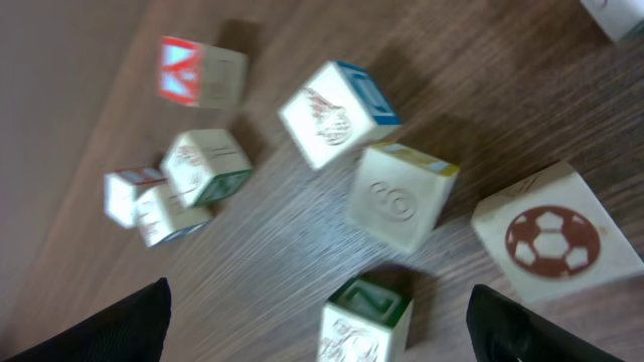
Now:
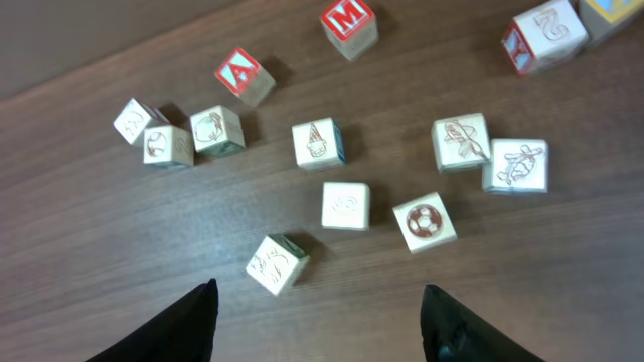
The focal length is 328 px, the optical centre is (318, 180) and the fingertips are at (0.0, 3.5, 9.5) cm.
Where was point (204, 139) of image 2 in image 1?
[189, 188]
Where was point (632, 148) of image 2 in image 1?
out of view
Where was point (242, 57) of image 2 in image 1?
[174, 47]
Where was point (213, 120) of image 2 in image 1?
[184, 157]
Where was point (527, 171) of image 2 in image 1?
out of view
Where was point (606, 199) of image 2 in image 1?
out of view
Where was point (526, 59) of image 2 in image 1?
out of view
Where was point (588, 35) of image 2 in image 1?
out of view
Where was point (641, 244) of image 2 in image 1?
out of view
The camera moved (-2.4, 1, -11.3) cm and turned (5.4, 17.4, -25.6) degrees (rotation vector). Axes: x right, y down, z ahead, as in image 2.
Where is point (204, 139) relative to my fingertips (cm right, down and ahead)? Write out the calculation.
Same point in image 1: (189, 188)
Lens distortion: small
With the camera's turn undone = (189, 188) rotated by (-5.4, -17.4, 25.6) degrees = (62, 130)
Shift in x = 62 - 204 = -142 px
Pixels from centre = 62 - 318 = -256 px
Depth = (focal length * move right - pixels from centre * move ahead) / shift = (328 * (-2.4) - (-256) * (-11.3)) / (-142) = (-787.2 - 2892.8) / (-142) = -3680 / (-142) = 25.9 cm
Right of the camera = (x - centre x) * depth / focal length = (204 - 318) * 25.9 / 328 = -9.0 cm
Down from the camera = (y - centre y) * depth / focal length = (139 - 180) * 25.9 / 328 = -3.2 cm
From the fingertips = (right, down, depth) - fingertips = (-9.0, -3.2, 25.9) - (0.0, 3.5, 9.5) = (-9.0, -6.7, 16.4) cm
Would closing now pinch that exact spot? no
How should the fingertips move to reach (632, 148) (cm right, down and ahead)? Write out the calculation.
Same point in image 1: out of view, so can't triangulate
Estimated depth ~ 20.9 cm
Right of the camera ~ 20.3 cm
Down from the camera ~ -2.1 cm
From the fingertips = (right, down, depth) - fingertips = (20.3, -2.1, 20.9) - (0.0, 3.5, 9.5) = (20.3, -5.6, 11.4) cm
Would closing now pinch that exact spot? no
